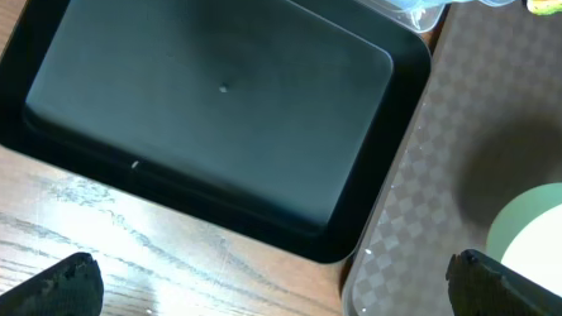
1. Distance from the end of the fingers to the black tray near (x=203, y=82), please.
24 cm.
